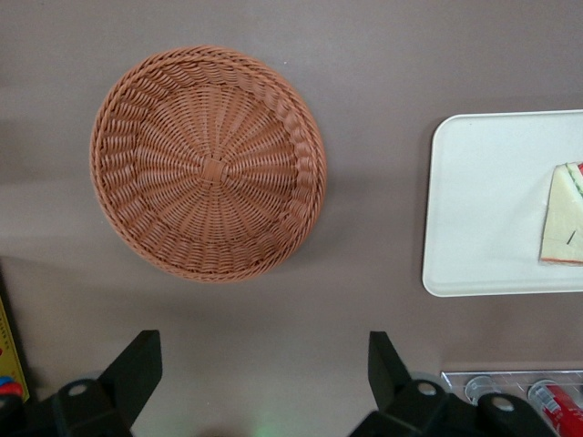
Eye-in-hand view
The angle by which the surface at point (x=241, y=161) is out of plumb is 84°.
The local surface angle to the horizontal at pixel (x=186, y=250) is 57°.
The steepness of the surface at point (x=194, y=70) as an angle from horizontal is 62°.
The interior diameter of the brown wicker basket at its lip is 27.4 cm.
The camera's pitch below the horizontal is 73°.
